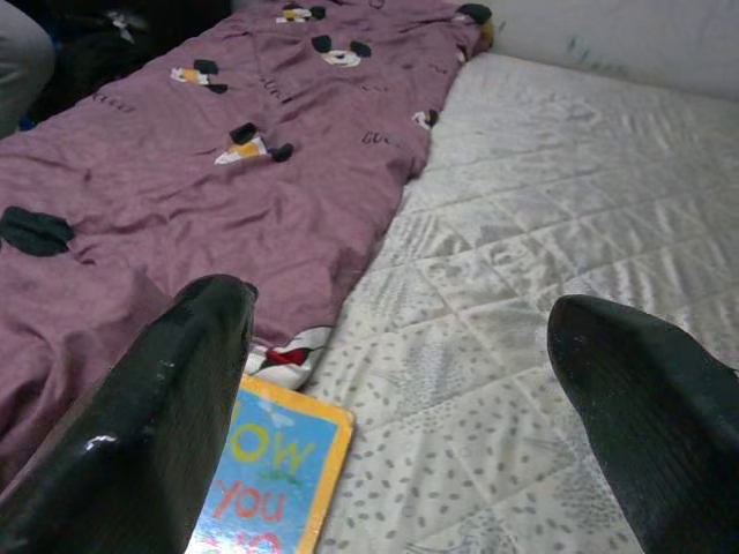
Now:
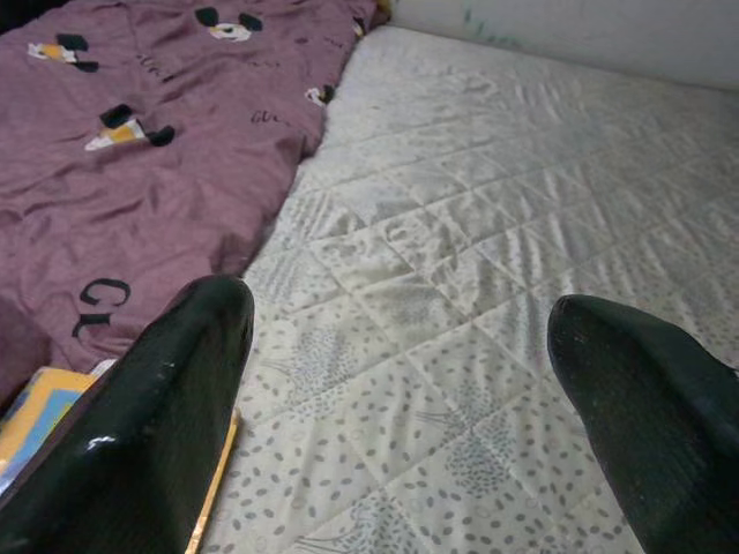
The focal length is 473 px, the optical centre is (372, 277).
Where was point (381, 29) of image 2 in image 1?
[483, 56]
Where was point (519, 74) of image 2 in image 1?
[625, 103]
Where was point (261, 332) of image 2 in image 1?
[372, 343]
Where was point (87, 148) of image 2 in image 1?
[218, 161]
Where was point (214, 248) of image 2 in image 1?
[332, 260]
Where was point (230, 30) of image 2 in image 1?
[342, 56]
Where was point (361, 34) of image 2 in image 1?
[464, 60]
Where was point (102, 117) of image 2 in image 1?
[231, 134]
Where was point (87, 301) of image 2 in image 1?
hidden
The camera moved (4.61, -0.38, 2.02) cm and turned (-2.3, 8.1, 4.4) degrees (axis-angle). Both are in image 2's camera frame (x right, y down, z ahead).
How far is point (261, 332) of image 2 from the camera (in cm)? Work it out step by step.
In image 1: (372, 343)
Lens distortion: small
Without the rotation = (372, 343) rotated by (2.3, -8.1, -4.4) degrees = (309, 327)
Shift in x = 309 − 261 = 48 px
Pixels from centre = 309 − 372 = -63 px
Depth = (focal length × move right − pixels from centre × move ahead) / shift = (473 × 4.61 − (-63) × 2.02) / 48 = (2180.53 − (-127.26)) / 48 = 2307.79 / 48 = 48.1 cm
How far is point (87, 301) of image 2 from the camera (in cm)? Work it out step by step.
In image 1: hidden, so can't triangulate
Estimated depth ≈ 43.8 cm
